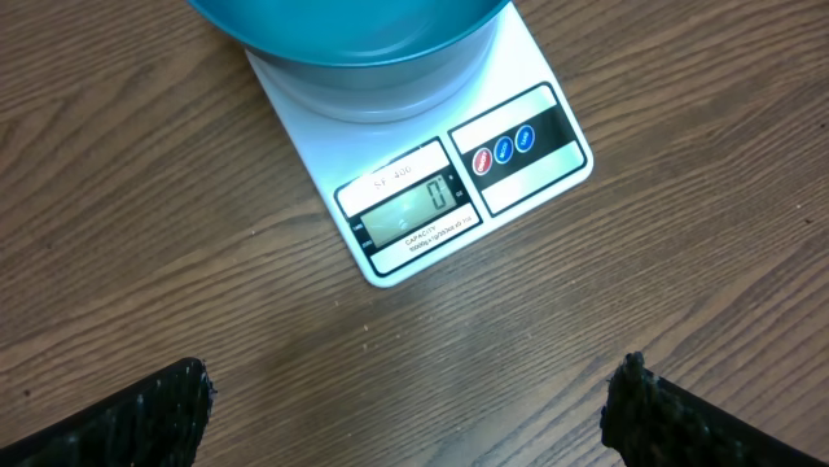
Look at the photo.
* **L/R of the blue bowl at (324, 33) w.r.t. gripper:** left
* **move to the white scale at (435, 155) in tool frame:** 12 mm right, 8 mm up and 161 mm forward
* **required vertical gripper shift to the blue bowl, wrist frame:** 70 mm up
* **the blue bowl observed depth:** 215 mm
